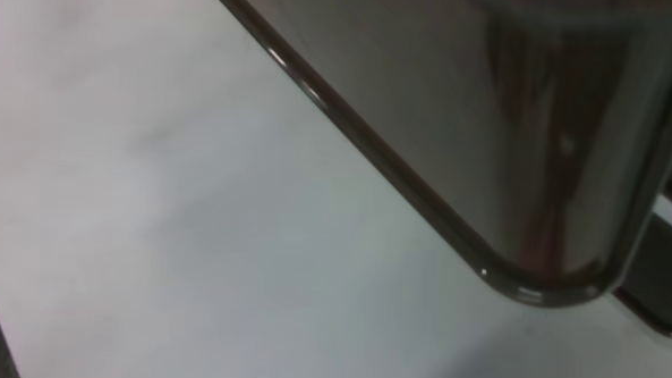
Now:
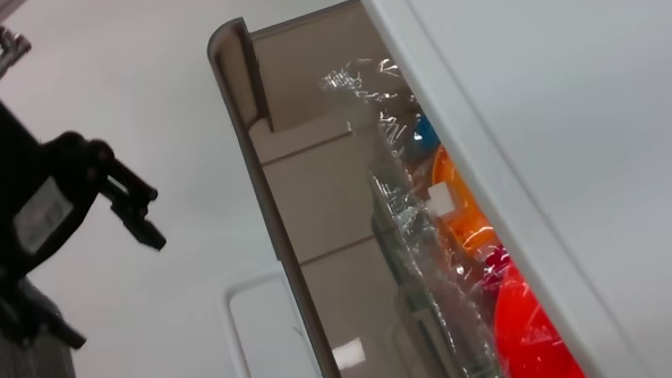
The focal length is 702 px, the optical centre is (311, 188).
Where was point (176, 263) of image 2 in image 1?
[73, 97]
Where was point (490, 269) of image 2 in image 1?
out of view
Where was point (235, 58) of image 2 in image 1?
out of view
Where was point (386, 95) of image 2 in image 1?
out of view
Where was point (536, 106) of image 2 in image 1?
out of view
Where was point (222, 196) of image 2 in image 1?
[117, 16]
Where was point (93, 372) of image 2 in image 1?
out of view
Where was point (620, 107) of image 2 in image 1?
out of view
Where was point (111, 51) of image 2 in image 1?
out of view
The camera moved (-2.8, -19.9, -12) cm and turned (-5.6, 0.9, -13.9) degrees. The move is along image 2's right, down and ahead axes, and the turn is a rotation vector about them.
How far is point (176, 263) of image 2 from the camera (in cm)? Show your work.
Same point in image 1: (73, 97)
Lens distortion: small
With the camera's turn undone = (73, 97) rotated by (5.6, -0.9, 13.9) degrees = (94, -32)
Parallax in y = -32 - 263 = -295 px
Pixels from centre = -32 - 188 = -220 px
Depth = (focal length * move down - pixels from centre * move ahead) / parallax = (702 * (-19.9) - (-220) * (-12)) / (-295) = (-13969.8 - 2640) / (-295) = -16609.8 / (-295) = 56.3 cm
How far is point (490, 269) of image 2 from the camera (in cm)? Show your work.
Same point in image 1: out of view, so can't triangulate
Depth by eye ≈ 30.8 cm
